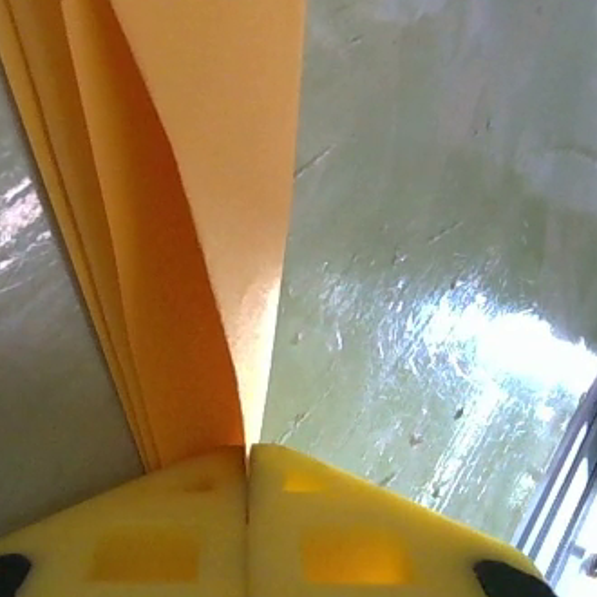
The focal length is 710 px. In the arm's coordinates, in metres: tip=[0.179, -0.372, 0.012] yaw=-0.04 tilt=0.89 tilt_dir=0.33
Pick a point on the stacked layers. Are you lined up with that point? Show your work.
Stacked layers: at (187, 56)
Where the gripper would land if lowered straight down: (247, 440)
Offset right in the picture ≈ -0.011 m
Offset up in the picture ≈ 0.051 m
Picture right, in the arm's axes = (cos(yaw), sin(yaw)) = (cos(-0.04), sin(-0.04)) = (0.999, -0.040)
Picture up, in the arm's axes = (-sin(yaw), cos(yaw)) = (0.040, 0.999)
Move = offset right × picture right + offset up × picture up = -0.011 × (0.999, -0.040) + 0.051 × (0.040, 0.999) = (-0.009, 0.051) m
Target = tip + move = (0.179, -0.372) + (-0.009, 0.051) = (0.170, -0.321) m
Distance to move = √((-0.009)² + 0.051²) = 0.052 m
Lined up (within 0.02 m)? 0.052 ≥ 0.02, so no
